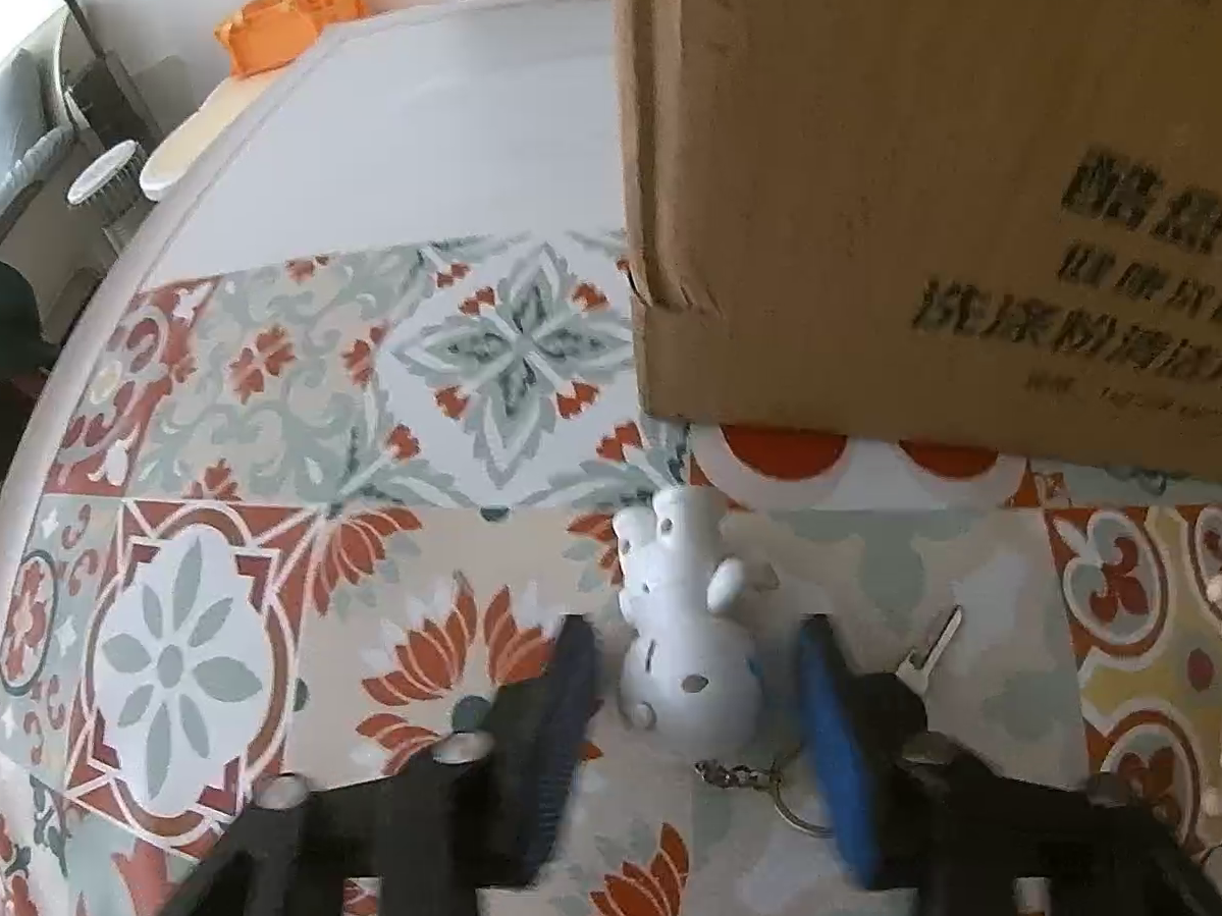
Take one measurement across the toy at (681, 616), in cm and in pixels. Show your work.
Actual span ~ 5.0 cm
Endpoints: (667, 489), (698, 760)
Span in pixels = sqrt((698 - 667)**2 + (760 - 489)**2) = 273 px
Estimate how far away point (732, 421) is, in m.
0.148
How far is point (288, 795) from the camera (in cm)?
6.0
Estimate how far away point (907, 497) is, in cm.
14.5
